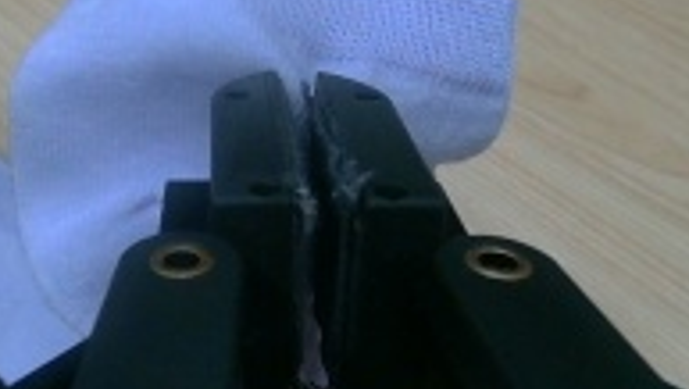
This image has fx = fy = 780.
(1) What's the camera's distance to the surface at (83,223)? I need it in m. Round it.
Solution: 0.10 meters
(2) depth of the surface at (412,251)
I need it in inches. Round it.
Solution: 3 inches
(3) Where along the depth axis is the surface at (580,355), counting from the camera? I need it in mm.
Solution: 64 millimeters
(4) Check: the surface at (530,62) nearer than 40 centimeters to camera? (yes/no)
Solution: Yes
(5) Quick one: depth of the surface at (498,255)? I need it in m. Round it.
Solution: 0.08 meters
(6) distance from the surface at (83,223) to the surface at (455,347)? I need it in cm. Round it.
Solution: 5 centimeters
